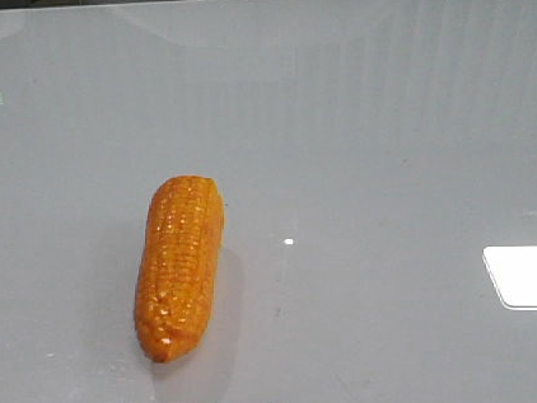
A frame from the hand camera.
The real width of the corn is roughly 0.037 meters.
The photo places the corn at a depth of 0.336 meters.
